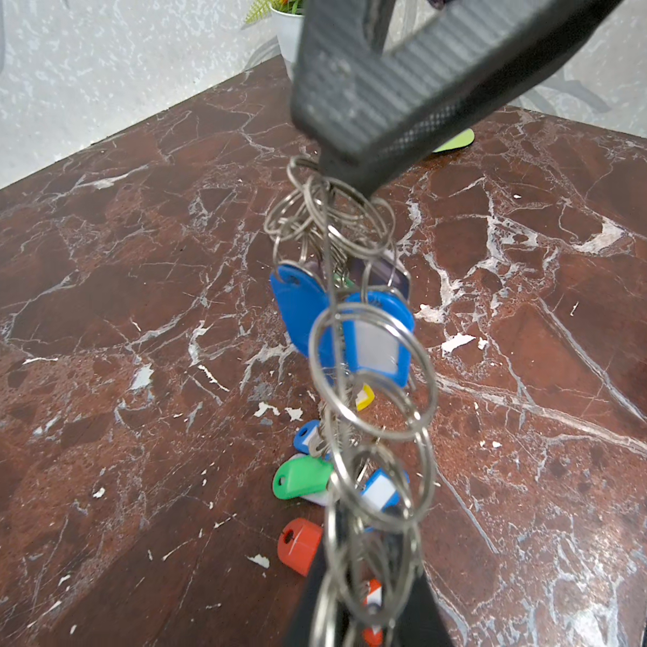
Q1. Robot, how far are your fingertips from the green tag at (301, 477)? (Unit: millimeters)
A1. 135 mm

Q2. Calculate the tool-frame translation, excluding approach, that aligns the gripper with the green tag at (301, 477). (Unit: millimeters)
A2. left: 37 mm, down: 88 mm

